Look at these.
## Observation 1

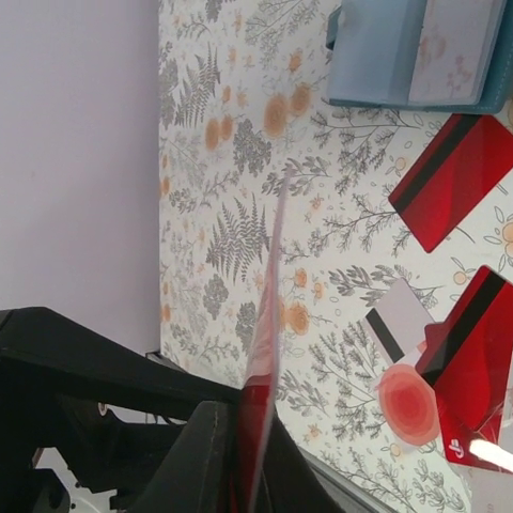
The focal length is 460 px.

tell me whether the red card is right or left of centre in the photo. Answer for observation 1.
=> right
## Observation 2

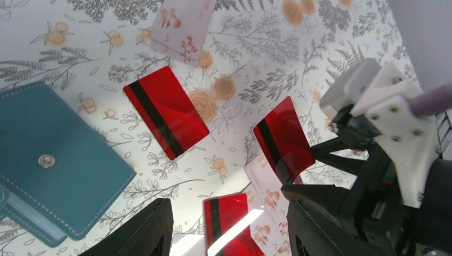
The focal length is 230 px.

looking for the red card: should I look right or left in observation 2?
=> left
